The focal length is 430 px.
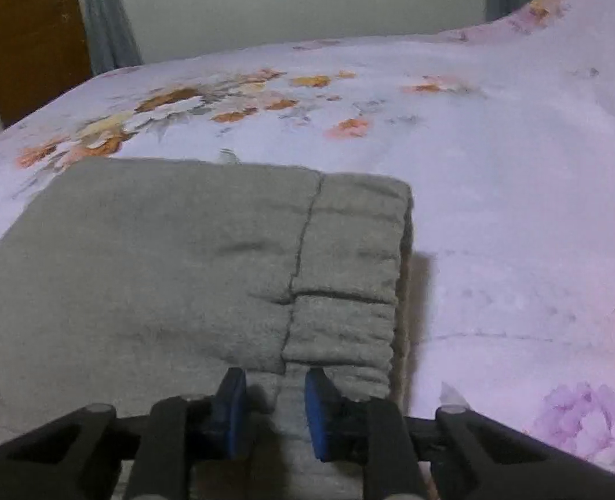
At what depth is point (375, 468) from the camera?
6.7 cm

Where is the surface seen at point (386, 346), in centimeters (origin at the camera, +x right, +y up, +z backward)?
(3.0, -3.6, -15.8)

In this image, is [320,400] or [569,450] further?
[569,450]

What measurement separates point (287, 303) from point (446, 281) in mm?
116

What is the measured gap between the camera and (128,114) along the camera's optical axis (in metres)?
0.676

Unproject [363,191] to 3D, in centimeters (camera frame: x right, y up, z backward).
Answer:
(2.8, 2.9, -21.1)

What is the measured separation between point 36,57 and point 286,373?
8.060ft

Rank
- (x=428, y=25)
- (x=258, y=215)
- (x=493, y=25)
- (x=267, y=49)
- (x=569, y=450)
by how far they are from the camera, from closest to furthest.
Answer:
(x=569, y=450) → (x=258, y=215) → (x=493, y=25) → (x=267, y=49) → (x=428, y=25)

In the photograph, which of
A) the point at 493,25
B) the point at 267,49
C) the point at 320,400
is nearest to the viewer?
the point at 320,400

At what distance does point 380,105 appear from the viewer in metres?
0.515

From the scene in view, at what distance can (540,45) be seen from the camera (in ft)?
2.118

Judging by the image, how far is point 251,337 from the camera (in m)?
0.162

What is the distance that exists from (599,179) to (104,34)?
2.035 m

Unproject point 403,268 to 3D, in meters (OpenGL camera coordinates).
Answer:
(0.044, -0.008, -0.195)

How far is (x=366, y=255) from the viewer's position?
18.4 centimetres

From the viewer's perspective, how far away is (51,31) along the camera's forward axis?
1.737 m

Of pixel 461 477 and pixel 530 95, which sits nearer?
pixel 461 477

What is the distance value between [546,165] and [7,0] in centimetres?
256.8

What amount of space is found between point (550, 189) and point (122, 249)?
0.321 m

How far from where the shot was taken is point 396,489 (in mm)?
60

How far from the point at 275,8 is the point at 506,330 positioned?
1883mm

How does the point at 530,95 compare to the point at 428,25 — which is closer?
the point at 530,95

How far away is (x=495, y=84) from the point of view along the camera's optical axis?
55.2cm
